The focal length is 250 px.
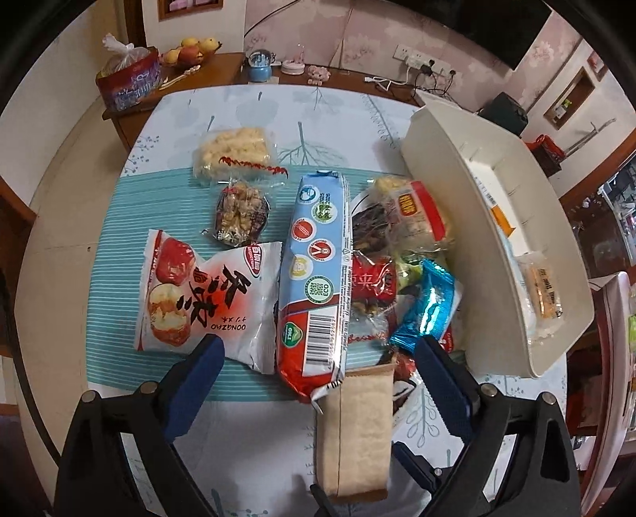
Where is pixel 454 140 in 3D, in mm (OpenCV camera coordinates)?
(204, -192, 284)

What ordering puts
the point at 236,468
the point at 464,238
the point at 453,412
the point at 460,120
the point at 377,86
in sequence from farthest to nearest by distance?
the point at 377,86 → the point at 460,120 → the point at 464,238 → the point at 236,468 → the point at 453,412

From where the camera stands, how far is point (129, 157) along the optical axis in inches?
8.82

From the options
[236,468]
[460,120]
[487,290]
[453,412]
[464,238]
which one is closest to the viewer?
[453,412]

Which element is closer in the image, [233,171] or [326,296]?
[326,296]

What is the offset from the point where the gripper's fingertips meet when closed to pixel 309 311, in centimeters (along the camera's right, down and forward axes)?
(-0.4, -1.1, 1.0)

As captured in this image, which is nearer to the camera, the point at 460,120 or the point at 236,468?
the point at 236,468

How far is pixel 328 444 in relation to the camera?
0.494 ft

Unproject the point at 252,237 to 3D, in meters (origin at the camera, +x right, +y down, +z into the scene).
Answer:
(-0.054, -0.028, 0.200)

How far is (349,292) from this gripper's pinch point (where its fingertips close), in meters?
0.034

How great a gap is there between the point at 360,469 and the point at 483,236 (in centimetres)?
21.6

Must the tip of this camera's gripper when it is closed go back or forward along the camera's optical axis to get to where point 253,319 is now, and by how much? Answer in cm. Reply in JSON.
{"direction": "forward", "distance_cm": 2.9}

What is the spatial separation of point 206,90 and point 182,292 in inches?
14.05

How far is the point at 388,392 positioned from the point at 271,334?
102mm

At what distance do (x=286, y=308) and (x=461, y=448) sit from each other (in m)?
0.241

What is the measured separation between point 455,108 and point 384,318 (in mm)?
282

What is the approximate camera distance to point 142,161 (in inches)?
8.87

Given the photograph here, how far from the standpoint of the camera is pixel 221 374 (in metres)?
0.171

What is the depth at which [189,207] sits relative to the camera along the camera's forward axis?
21.6 centimetres

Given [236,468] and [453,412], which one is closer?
[453,412]

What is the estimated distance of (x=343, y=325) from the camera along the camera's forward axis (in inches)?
5.51

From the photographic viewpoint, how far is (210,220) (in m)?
0.215

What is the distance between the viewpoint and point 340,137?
0.285 metres

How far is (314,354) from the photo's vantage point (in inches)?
5.17

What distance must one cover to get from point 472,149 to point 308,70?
2.842 ft

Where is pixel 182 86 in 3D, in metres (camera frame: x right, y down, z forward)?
(-0.445, -0.608, 0.549)

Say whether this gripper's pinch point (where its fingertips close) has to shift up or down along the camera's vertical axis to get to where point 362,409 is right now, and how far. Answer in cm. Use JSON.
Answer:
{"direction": "down", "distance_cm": 7.1}
